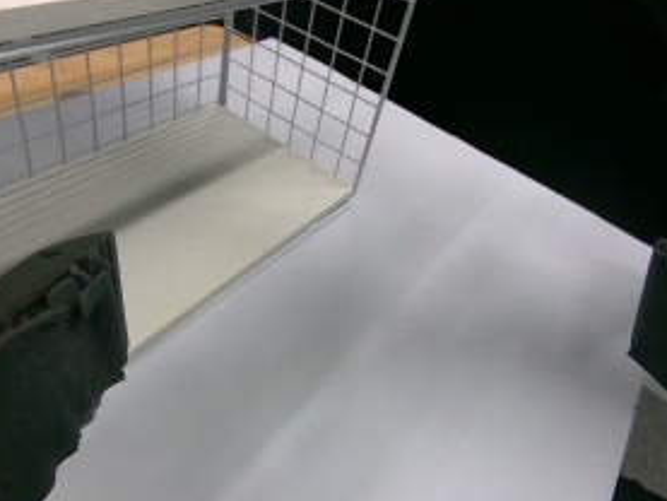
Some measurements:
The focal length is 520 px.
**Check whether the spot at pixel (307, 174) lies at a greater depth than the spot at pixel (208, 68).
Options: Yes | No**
No

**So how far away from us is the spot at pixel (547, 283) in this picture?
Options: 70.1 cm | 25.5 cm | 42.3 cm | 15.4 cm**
42.3 cm

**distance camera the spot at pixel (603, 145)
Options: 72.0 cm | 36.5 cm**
72.0 cm

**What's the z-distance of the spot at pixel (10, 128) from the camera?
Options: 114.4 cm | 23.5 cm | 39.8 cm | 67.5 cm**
39.8 cm

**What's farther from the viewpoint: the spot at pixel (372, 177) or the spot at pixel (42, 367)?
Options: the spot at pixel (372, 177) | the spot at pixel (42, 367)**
the spot at pixel (372, 177)

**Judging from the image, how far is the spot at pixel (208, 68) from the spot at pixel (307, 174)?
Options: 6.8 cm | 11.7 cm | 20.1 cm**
20.1 cm

